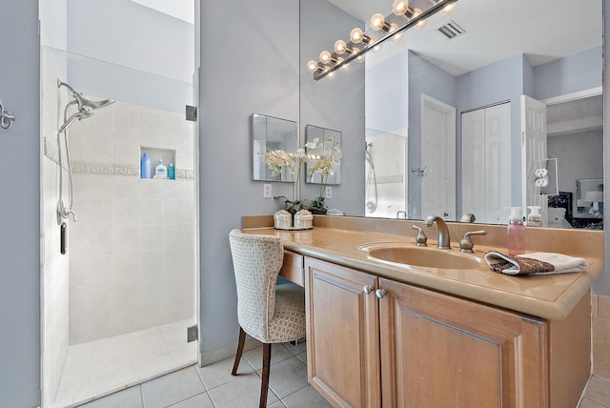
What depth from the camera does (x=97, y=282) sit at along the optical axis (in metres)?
2.15

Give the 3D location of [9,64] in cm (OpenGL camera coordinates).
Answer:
(-129, 61, -119)

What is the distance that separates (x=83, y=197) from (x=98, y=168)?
0.83 feet

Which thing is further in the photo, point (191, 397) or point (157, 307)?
point (157, 307)

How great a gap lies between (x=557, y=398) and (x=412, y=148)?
1.21m

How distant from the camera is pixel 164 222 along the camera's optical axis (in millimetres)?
2426

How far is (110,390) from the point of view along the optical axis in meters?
1.52

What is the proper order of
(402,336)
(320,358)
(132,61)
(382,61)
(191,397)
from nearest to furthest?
(402,336)
(320,358)
(191,397)
(382,61)
(132,61)

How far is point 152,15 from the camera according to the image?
2184 mm

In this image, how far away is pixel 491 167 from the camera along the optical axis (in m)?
1.22

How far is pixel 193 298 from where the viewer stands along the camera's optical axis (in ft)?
6.23

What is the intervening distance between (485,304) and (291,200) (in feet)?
5.25

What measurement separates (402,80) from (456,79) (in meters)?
0.38

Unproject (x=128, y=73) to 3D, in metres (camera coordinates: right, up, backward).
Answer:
(-1.32, 0.97, -2.03)

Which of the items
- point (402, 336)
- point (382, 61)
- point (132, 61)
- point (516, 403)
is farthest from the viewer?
point (132, 61)

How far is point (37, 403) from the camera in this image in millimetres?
1243

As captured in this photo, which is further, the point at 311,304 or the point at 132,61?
the point at 132,61

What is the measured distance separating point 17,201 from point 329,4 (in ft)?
7.68

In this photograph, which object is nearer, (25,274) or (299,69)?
(25,274)

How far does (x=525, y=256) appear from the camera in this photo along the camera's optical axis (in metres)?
0.83

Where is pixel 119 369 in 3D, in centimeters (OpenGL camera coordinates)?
(-117, -105, -172)

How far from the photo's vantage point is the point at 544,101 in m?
1.07

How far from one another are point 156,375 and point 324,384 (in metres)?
1.11
